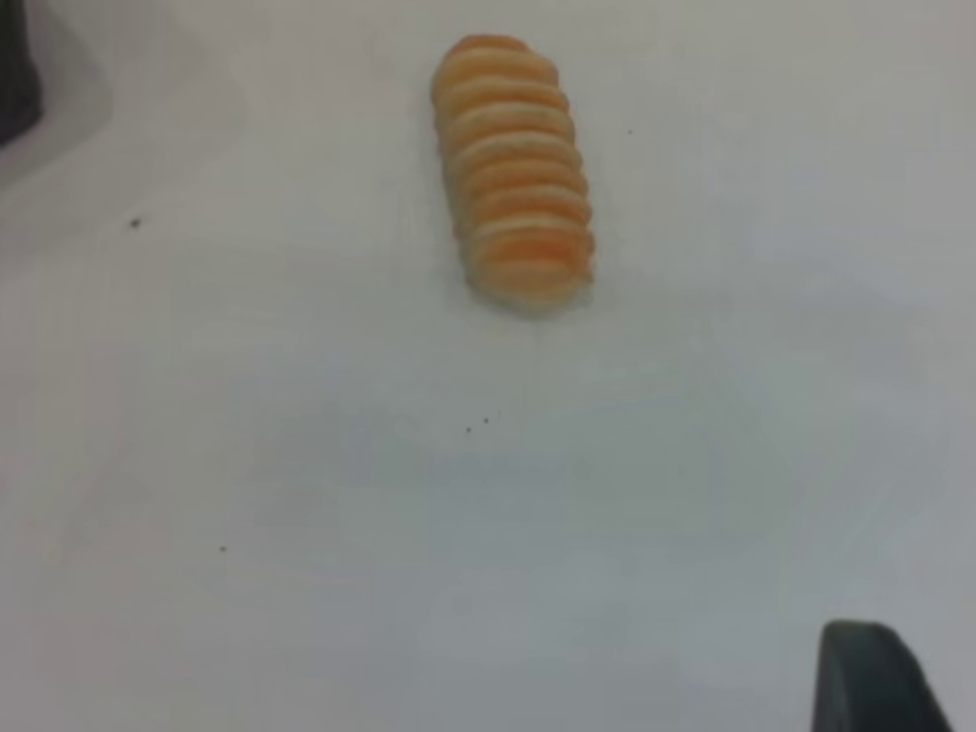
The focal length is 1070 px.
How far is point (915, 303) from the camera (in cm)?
51.1
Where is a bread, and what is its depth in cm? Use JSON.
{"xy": [517, 184], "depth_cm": 48.0}
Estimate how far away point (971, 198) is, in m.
0.54
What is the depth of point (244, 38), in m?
0.57
